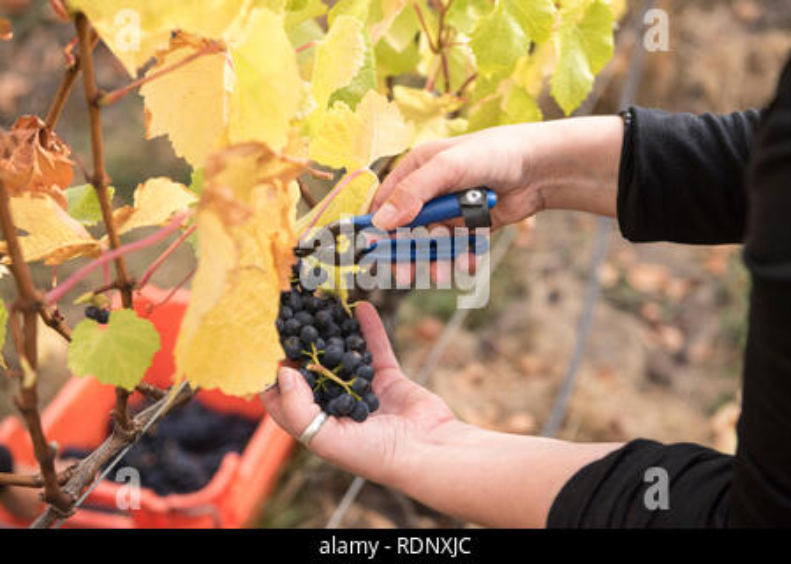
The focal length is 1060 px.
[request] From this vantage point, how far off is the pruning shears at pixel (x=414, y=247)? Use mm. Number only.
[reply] 953
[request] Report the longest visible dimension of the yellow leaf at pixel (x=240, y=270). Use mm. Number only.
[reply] 174
